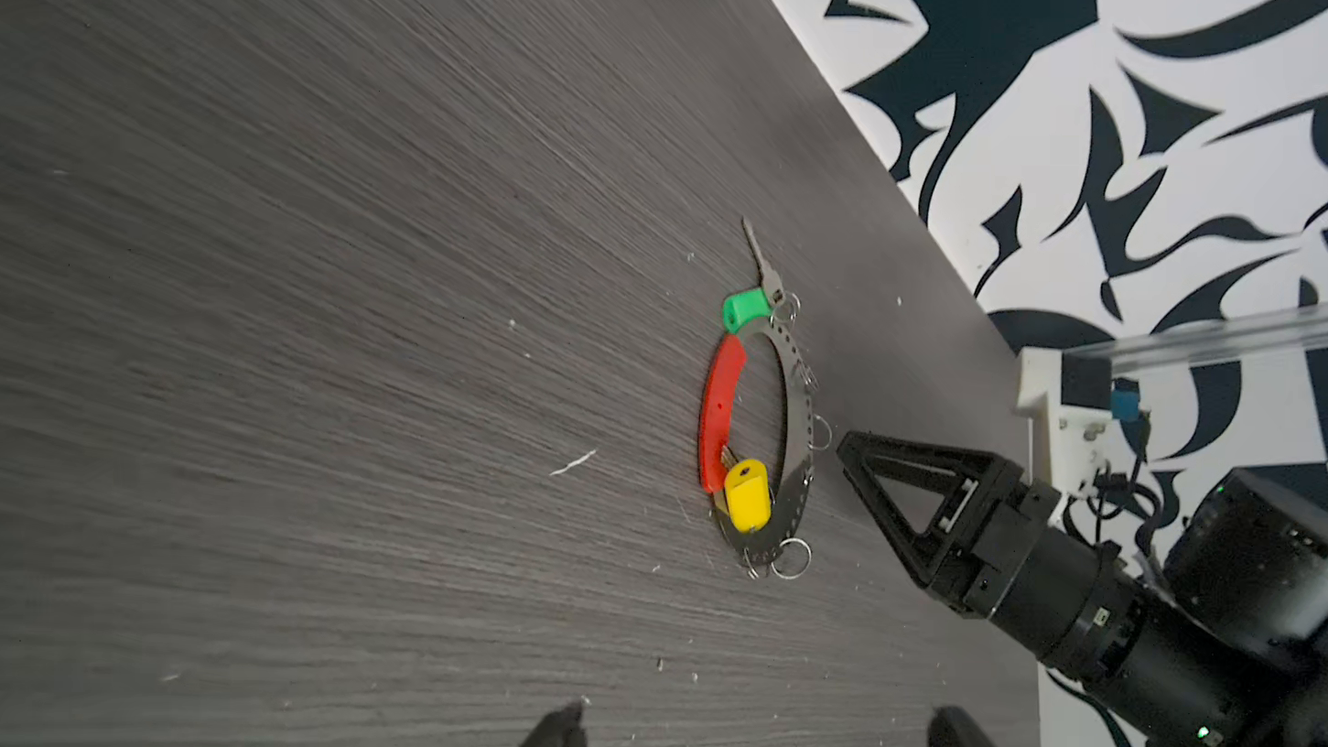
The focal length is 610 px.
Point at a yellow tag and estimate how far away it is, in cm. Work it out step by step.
Pixel: (749, 480)
Endpoints: (742, 459), (753, 531)
Size in the image = sqrt((753 - 742)**2 + (531 - 459)**2) = 73 px
Actual size ~ 4.0 cm
Depth = focal length * actual size / size in the image = 610 * 4.0 / 73 = 33.4 cm
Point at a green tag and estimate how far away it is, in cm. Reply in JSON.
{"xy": [742, 304], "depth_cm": 34.9}
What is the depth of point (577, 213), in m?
0.268
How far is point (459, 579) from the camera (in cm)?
20.8
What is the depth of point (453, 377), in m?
0.216
